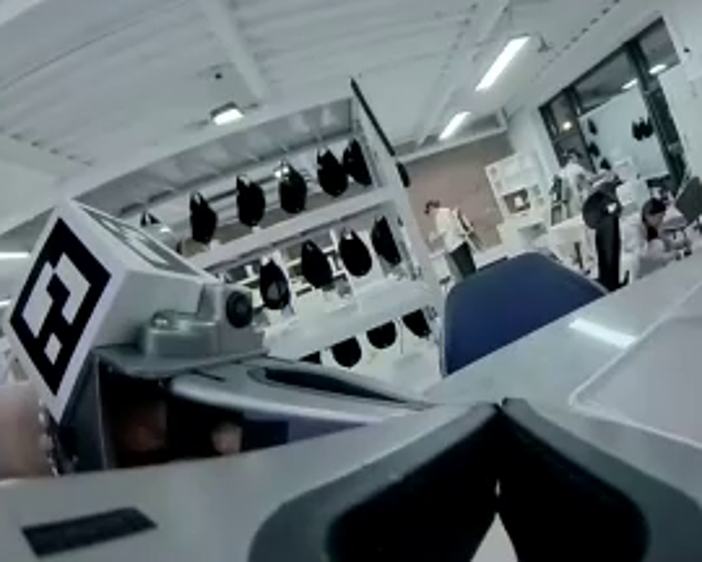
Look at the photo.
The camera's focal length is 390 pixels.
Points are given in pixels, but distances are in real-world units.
How far from the spot at pixel <287, 48> is the spot at pixel <240, 102>? No need to be exact. The estimated distance from the spot at pixel <287, 48> to the spot at pixel <240, 102> is 82 cm.
From where the camera is, is the spot at pixel <370, 230> the more distant one compared to the spot at pixel <287, 48>? Yes or no? No.
I want to know how far the spot at pixel <690, 352> is from the camera. No need to be exact. From the look of it, the spot at pixel <690, 352> is 23 cm from the camera.
Distance between the spot at pixel <422, 175> and the spot at pixel <427, 118> please
No need to be exact. The 3D distance between the spot at pixel <422, 175> and the spot at pixel <427, 118> comes to 70 cm.
